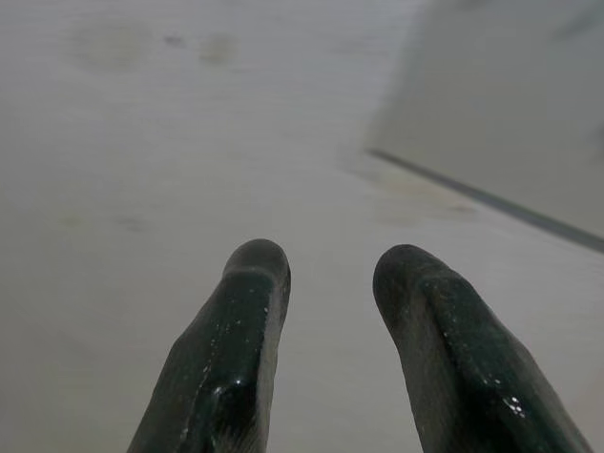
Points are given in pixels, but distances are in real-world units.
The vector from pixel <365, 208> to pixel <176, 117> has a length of 17.8 cm.
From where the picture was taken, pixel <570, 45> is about 24.4 cm away.
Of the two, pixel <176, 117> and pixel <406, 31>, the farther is pixel <176, 117>.
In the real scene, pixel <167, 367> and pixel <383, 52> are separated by 26.8 cm, point to point.
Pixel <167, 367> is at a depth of 6.3 cm.
